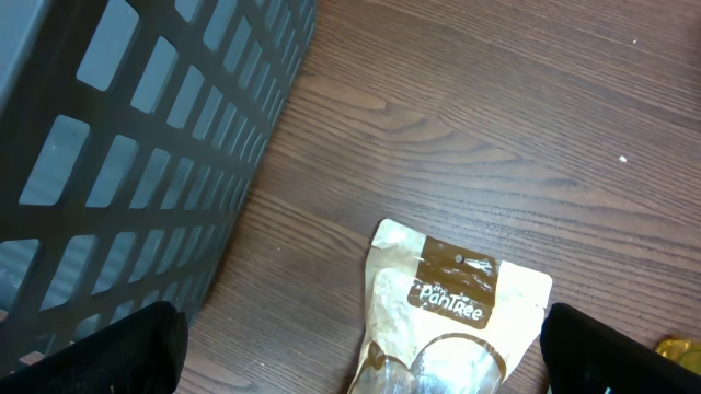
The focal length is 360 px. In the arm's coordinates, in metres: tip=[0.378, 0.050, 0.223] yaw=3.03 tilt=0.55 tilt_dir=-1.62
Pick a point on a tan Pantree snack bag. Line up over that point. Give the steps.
Tan Pantree snack bag: at (456, 311)
Spot straight below the gripper: (359, 259)
Gap right in the image ≈ 0.082 m
Gap up in the image ≈ -0.041 m
Image right, in the arm's axes = (cos(yaw), sin(yaw)) = (cos(3.03), sin(3.03)) = (-0.994, 0.111)
Image up, in the arm's axes = (-sin(yaw), cos(yaw)) = (-0.111, -0.994)
Move = gap right × image right + gap up × image up = 0.082 × (-0.994, 0.111) + (-0.041) × (-0.111, -0.994) = (-0.077, 0.050) m
Target = tip + move = (0.378, 0.050) + (-0.077, 0.050) = (0.301, 0.100) m
Distance to move = √((-0.077)² + 0.050²) = 0.092 m
Already lined up (within 0.02 m)? 0.092 ≥ 0.02, so no
